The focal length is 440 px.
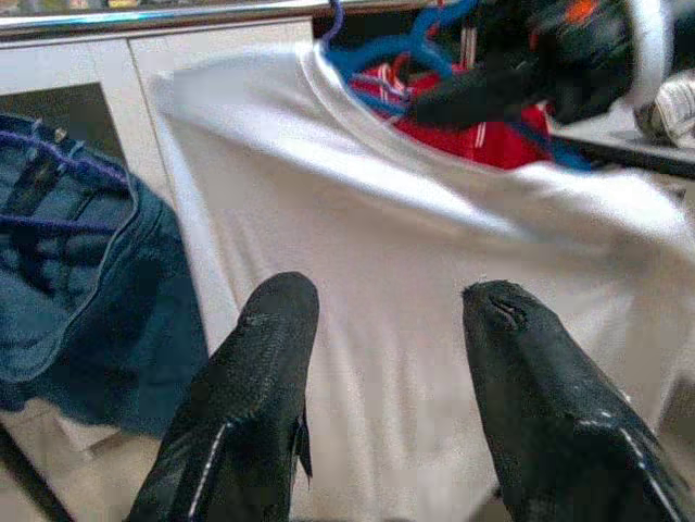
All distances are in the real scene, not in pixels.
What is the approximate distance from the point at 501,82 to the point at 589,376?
0.201m

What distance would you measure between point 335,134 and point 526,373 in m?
0.208

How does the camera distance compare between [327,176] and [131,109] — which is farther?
[131,109]

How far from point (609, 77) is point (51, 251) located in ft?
1.532

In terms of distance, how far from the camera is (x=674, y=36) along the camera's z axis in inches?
7.57

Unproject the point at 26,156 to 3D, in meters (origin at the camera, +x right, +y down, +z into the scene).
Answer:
(-0.301, -0.100, 0.405)

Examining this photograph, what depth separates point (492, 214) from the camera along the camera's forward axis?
22.6cm

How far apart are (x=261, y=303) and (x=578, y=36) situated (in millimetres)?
198

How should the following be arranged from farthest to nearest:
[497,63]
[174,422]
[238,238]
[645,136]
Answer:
[645,136]
[238,238]
[497,63]
[174,422]

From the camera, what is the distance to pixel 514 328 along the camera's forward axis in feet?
0.244

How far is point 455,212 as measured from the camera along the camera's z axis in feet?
0.746

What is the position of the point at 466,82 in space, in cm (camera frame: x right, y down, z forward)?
(6.3, -9.7, 23.3)

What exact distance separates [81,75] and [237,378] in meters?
0.921

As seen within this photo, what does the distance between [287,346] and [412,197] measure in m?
0.171

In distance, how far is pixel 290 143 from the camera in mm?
277

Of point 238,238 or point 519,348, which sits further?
point 238,238

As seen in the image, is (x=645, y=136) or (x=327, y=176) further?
(x=645, y=136)

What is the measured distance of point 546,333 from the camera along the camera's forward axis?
72 millimetres

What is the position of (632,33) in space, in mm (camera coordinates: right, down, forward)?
(125, -101, 190)

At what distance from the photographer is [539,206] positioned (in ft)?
0.752

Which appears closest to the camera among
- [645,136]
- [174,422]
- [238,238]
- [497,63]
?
[174,422]

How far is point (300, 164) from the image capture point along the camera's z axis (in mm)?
273

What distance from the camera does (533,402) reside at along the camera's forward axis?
0.064m
